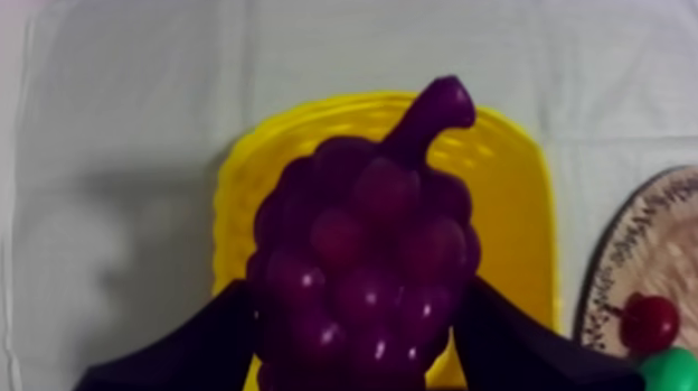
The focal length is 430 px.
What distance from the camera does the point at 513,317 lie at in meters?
0.095

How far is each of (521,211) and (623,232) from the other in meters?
0.152

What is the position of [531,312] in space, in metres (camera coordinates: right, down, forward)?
(0.113, 0.072, 0.244)

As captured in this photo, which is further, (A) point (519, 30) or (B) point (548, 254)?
(A) point (519, 30)

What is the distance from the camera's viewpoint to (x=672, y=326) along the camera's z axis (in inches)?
10.88

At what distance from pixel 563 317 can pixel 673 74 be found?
301 millimetres

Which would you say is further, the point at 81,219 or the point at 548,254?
the point at 81,219

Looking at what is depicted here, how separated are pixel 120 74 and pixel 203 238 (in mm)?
188

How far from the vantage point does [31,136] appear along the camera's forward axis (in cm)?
36.0

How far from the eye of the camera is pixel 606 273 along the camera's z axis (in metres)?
0.321

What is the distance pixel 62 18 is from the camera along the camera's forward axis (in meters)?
0.384

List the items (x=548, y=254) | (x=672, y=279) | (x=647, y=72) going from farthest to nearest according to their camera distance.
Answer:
(x=647, y=72)
(x=672, y=279)
(x=548, y=254)

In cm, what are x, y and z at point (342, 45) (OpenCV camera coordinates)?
(-0.5, -13.3, 37.0)

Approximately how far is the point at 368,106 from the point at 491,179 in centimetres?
10.3

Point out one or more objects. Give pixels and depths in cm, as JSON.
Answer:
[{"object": "yellow basket", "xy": [517, 215], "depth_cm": 26.3}]

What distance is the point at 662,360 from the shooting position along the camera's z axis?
27.7 centimetres

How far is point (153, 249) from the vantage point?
1.112 ft

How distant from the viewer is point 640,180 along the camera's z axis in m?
0.346
